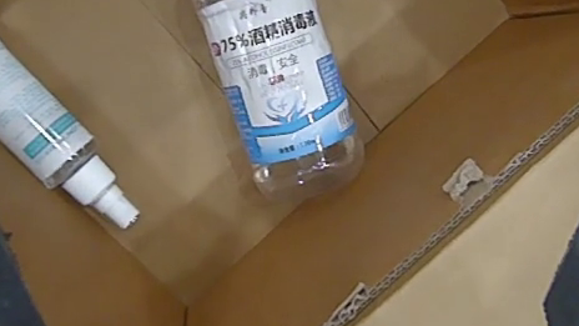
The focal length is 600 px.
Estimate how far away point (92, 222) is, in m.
0.360
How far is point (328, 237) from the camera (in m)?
0.321
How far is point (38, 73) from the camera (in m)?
0.353
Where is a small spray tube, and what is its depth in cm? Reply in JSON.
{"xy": [23, 120], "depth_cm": 32.6}
